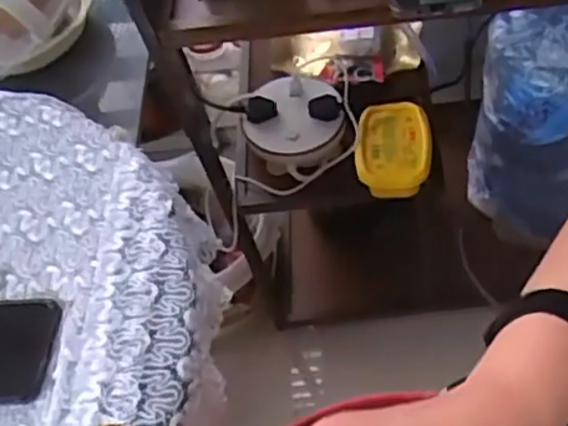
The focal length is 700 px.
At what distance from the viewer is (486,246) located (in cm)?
114.5

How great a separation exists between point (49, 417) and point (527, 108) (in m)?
0.669

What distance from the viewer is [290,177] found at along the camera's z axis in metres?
0.847

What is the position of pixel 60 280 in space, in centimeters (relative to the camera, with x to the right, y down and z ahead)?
(-17.2, 5.1, 60.0)

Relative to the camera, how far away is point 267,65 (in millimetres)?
1015

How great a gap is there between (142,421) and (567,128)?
660mm

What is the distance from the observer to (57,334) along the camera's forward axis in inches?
22.63

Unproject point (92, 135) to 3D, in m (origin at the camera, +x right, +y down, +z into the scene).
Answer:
(-0.172, -0.074, 0.684)

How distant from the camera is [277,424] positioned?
1.196m

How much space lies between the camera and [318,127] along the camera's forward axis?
0.858 meters

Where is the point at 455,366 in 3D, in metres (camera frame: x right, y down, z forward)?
(0.296, 0.260, 1.189)

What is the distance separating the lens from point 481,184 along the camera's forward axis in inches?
46.88

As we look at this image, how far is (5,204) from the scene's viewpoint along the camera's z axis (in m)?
0.661

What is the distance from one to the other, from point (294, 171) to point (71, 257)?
31.6 cm

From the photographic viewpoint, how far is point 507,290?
112.9 cm
